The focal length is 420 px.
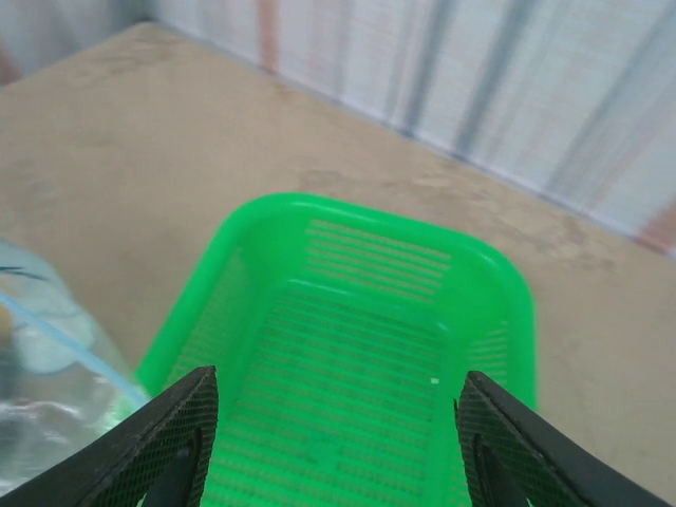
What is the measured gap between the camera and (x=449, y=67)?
52.2 cm

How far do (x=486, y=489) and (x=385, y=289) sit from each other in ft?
1.10

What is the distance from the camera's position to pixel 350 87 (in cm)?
62.8

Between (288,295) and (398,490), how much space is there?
199 millimetres

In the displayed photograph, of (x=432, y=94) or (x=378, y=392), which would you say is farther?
(x=432, y=94)

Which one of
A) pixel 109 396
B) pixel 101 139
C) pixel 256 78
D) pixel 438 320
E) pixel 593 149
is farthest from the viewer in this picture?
pixel 256 78

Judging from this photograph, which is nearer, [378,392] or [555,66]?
[378,392]

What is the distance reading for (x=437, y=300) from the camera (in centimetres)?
40.5

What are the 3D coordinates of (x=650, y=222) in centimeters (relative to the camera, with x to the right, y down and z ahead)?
(38.5, -3.5, 50.5)

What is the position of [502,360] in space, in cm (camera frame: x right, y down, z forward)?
(12.9, 8.5, 32.0)

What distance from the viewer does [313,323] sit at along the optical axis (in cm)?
40.6

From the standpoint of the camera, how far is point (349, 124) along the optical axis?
602 mm

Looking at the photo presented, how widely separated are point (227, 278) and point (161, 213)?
0.18 metres

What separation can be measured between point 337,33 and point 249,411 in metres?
0.50

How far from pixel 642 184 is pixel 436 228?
0.30m

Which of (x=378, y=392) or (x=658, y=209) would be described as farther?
(x=658, y=209)

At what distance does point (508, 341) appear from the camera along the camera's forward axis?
0.32 meters

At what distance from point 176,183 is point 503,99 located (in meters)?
0.41

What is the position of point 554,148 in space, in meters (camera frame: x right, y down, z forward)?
(0.271, -0.127, 0.513)

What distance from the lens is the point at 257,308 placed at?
40.3 centimetres

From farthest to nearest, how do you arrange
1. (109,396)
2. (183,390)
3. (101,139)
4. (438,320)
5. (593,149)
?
(101,139)
(593,149)
(438,320)
(109,396)
(183,390)

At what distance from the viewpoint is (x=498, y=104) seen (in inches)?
20.37

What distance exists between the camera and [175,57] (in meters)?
0.67
